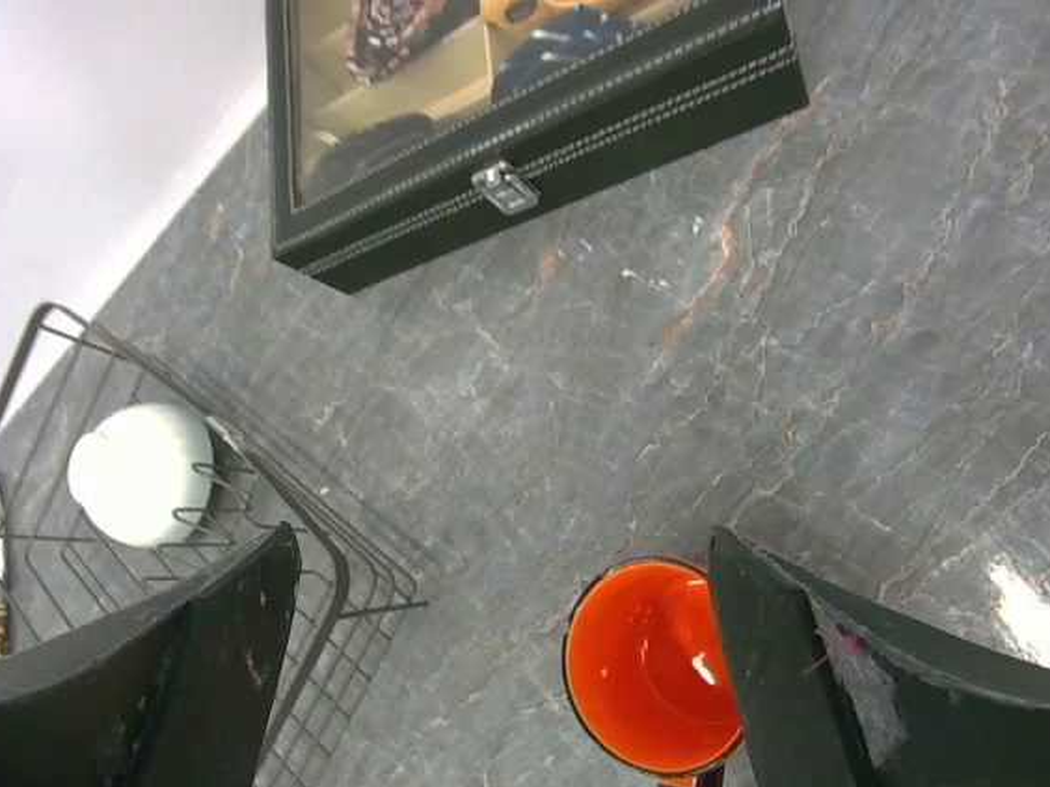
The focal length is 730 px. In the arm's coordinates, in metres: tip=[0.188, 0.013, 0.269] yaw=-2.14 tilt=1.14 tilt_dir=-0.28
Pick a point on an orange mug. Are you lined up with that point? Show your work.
Orange mug: pixel (654, 666)
Spot straight below the gripper: (780, 572)
Error right in the picture ≈ -0.066 m
Error up in the picture ≈ -0.047 m
Picture right, in the arm's axes = (cos(yaw), sin(yaw)) = (cos(-2.14), sin(-2.14)) = (-0.539, -0.842)
Picture up, in the arm's axes = (-sin(yaw), cos(yaw)) = (0.842, -0.539)
Move = error right × picture right + error up × picture up = -0.066 × (-0.539, -0.842) + (-0.047) × (0.842, -0.539) = (-0.004, 0.081) m
Target = tip + move = (0.188, 0.013) + (-0.004, 0.081) = (0.184, 0.094) m
Distance to move = √((-0.004)² + 0.081²) = 0.081 m
Lined up (within 0.02 m)? 0.081 ≥ 0.02, so no
